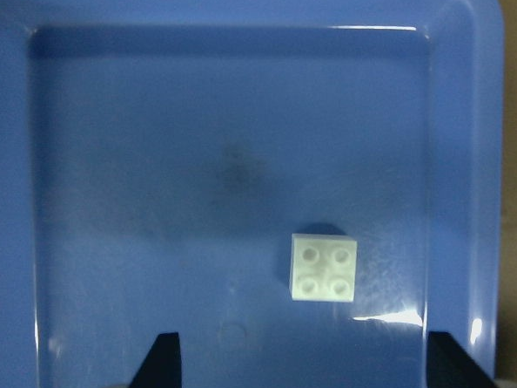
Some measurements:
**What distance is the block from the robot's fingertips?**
Something like 3.1 inches.

